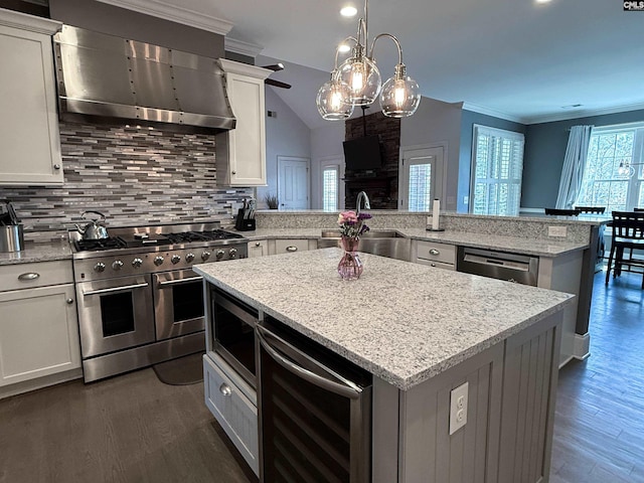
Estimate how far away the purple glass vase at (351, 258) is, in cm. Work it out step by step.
Edge pixels: (353, 237), (349, 279)
Physical size ≈ 20.4 cm
Size in pixels = √((353 - 349)² + (279 - 237)²) = 42 px
Focal length ≈ 370 px
Distance = focal length · physical size / size in pixels = 370 · 20.4 / 42 = 179.7 cm
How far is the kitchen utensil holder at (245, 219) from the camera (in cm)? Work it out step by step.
Edge pixels: (243, 208), (243, 231)
Physical size ≈ 23.2 cm
Size in pixels = 231 - 208 = 23 px
Distance = focal length · physical size / size in pixels = 370 · 23.2 / 23 = 373.2 cm
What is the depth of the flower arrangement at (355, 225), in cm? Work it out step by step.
Edge pixels: (338, 217), (371, 217)
Physical size ≈ 15.4 cm
Size in pixels = 371 - 338 = 33 px
Distance = focal length · physical size / size in pixels = 370 · 15.4 / 33 = 172.7 cm
